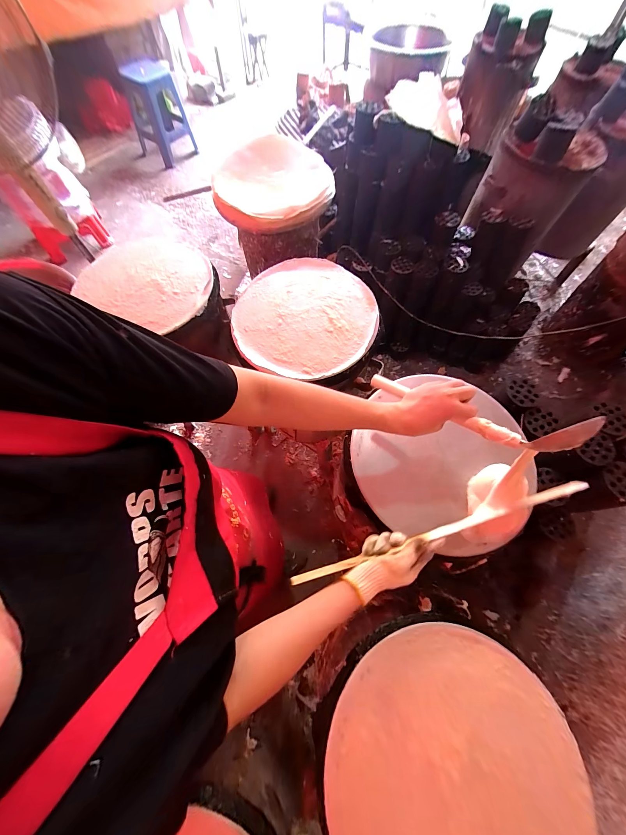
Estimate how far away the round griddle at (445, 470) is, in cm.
59.8
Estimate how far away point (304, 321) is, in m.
0.730
